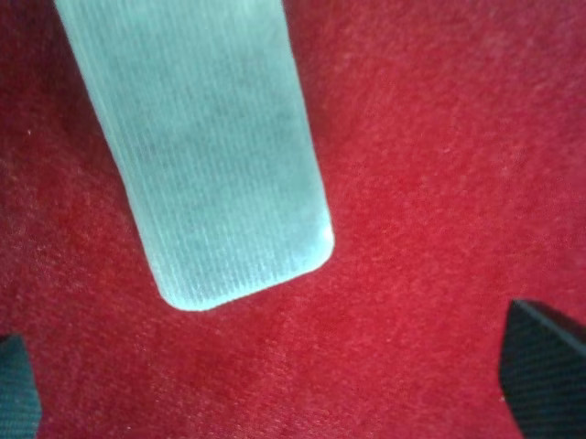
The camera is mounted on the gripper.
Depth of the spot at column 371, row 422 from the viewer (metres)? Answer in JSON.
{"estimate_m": 0.216}
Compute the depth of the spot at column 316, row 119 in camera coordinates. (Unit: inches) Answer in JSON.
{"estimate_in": 7.1}
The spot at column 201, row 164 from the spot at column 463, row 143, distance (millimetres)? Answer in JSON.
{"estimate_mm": 96}
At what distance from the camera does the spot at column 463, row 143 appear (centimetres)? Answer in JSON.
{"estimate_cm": 19.5}
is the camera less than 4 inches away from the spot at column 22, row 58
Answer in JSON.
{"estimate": false}
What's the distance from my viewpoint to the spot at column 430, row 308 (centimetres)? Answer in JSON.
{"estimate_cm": 21.0}
